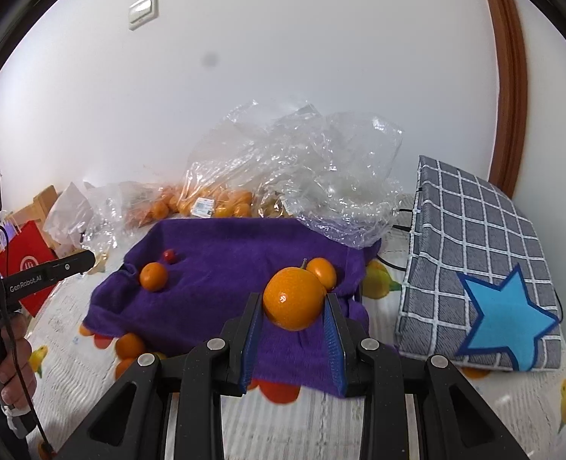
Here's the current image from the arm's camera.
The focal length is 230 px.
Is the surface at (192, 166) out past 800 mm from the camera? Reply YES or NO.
NO

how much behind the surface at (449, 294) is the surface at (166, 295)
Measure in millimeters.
around 71 mm

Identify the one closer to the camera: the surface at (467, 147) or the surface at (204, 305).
the surface at (204, 305)

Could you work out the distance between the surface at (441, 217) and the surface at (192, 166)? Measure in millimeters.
around 464 mm

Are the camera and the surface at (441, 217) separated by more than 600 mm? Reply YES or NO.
NO

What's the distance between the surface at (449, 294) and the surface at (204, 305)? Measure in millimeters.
around 288 mm

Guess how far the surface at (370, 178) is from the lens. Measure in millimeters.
around 289 mm

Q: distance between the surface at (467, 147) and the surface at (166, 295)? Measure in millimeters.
around 636 mm

